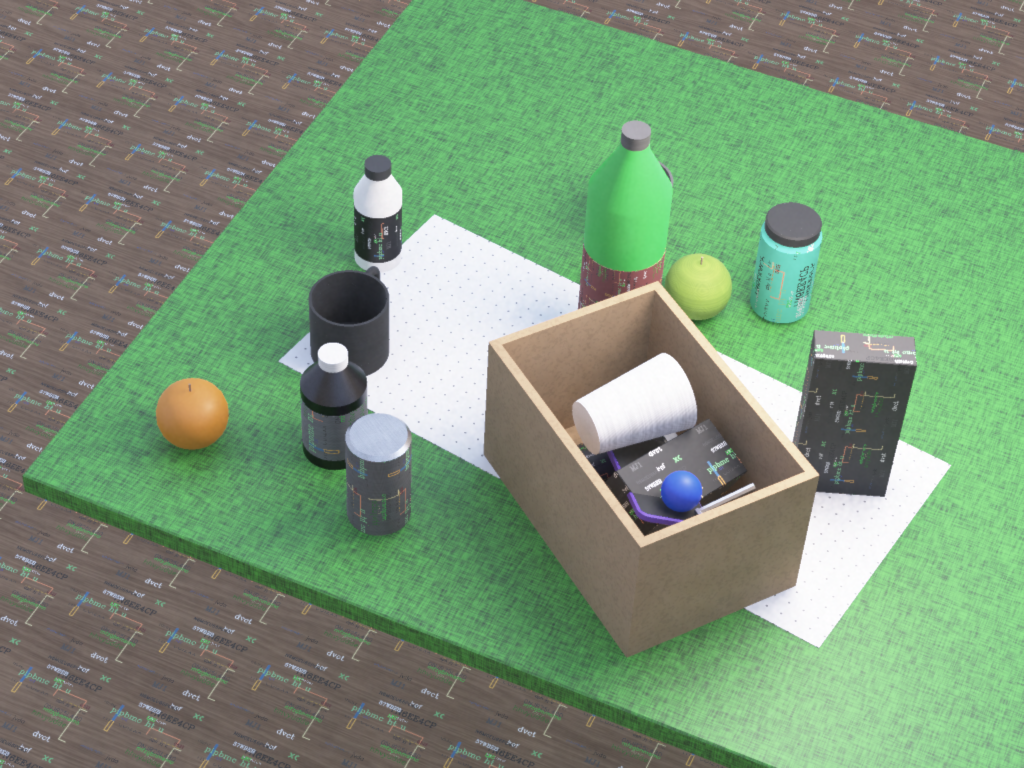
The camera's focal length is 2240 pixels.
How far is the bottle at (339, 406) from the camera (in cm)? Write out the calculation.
Real size ≈ 6.8 cm
Opposite edges: (301, 406), (367, 406)
Size in the image = 367 − 301 = 66 px
Depth = focal length × real size ÷ size in the image = 2240 × 6.8 ÷ 66 = 230.8 cm
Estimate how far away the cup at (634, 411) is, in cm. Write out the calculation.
Real size ≈ 12.0 cm
Opposite edges: (581, 438), (689, 384)
Size in the image = √((689 − 581)² + (438 − 384)²) = 121 px
Depth = focal length × real size ÷ size in the image = 2240 × 12.0 ÷ 121 = 222.1 cm
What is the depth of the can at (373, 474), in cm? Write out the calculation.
Real size ≈ 6.4 cm
Opposite edges: (346, 474), (410, 474)
Size in the image = 410 − 346 = 64 px
Depth = focal length × real size ÷ size in the image = 2240 × 6.4 ÷ 64 = 224.0 cm
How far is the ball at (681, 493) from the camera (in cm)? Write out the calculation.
Real size ≈ 3.8 cm
Opposite edges: (681, 471), (681, 511)
Size in the image = 511 − 471 = 40 px
Depth = focal length × real size ÷ size in the image = 2240 × 3.8 ÷ 40 = 212.8 cm
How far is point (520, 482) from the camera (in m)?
2.30
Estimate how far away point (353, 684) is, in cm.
331.2
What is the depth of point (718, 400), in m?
2.27
